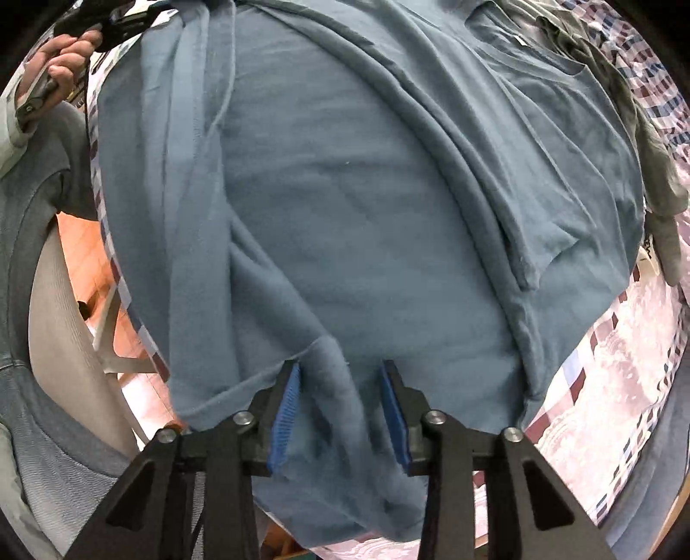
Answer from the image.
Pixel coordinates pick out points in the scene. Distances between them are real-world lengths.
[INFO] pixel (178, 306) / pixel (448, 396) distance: 0.142 metres
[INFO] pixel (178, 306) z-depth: 0.102 metres
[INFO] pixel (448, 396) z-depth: 0.128 metres
